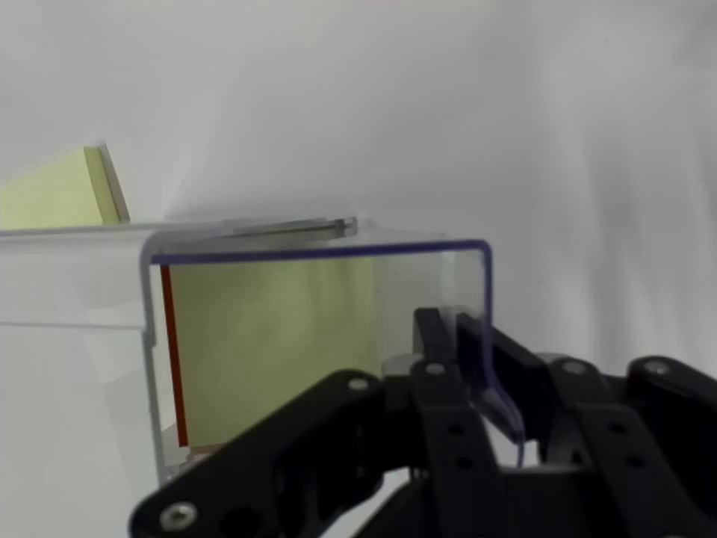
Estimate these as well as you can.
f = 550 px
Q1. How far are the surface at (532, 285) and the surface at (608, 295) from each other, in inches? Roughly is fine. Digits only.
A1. 1

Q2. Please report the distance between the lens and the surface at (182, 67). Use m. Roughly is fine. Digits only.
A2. 0.27

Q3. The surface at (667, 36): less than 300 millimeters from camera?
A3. Yes

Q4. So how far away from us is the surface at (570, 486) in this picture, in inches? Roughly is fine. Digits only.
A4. 3

